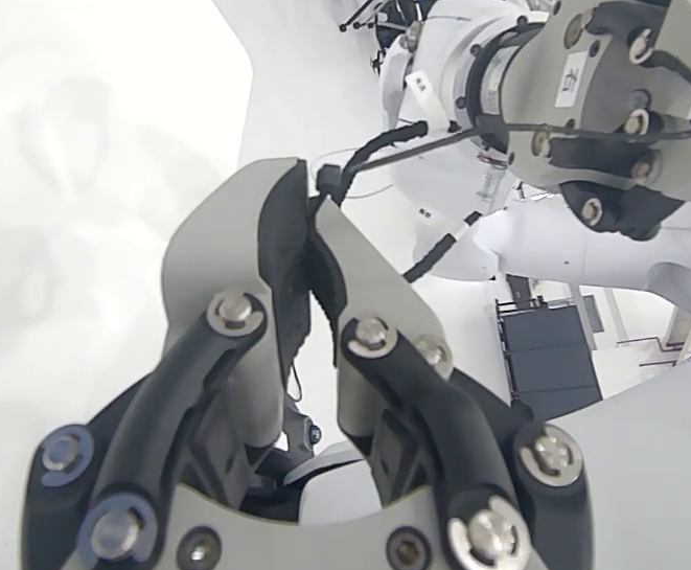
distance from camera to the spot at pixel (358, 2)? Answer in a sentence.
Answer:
The depth is 385.7 cm.
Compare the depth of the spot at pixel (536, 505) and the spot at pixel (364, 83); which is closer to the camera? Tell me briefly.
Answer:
Looks like the spot at pixel (536, 505).
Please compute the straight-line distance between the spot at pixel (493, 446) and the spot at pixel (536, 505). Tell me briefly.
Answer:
Looks like 0.9 cm.
